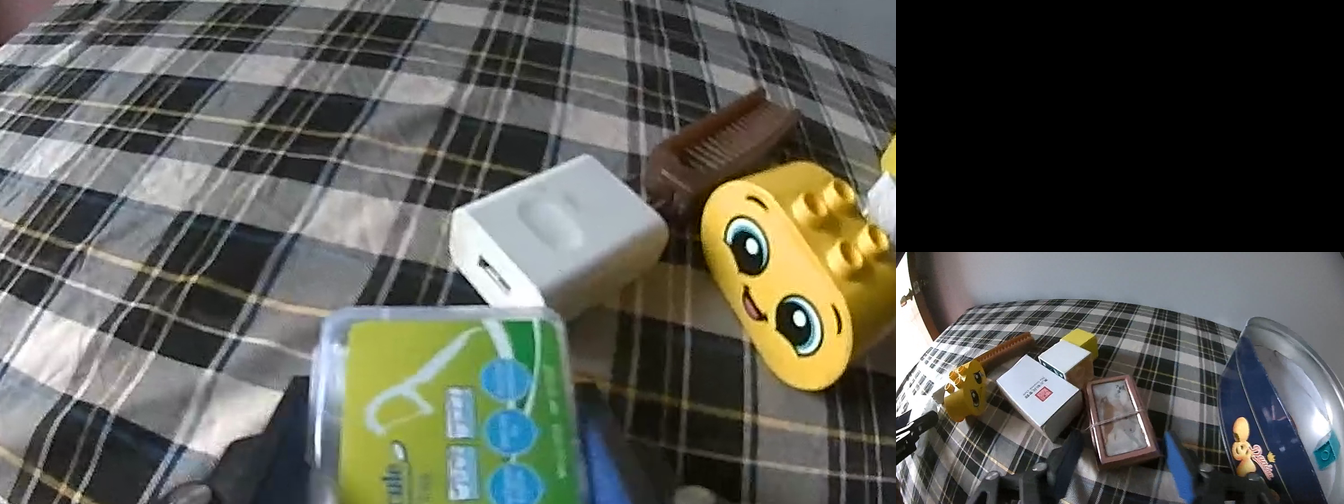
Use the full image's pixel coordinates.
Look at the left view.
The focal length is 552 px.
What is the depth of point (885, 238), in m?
0.111
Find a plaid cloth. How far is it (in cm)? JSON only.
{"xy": [146, 200], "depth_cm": 16.2}
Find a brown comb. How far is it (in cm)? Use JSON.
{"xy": [722, 146], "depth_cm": 17.2}
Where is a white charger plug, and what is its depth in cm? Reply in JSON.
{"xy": [555, 245], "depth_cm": 13.1}
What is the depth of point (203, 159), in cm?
17.5
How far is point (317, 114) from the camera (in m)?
0.191
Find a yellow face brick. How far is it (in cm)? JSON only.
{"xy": [798, 275], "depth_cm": 11.8}
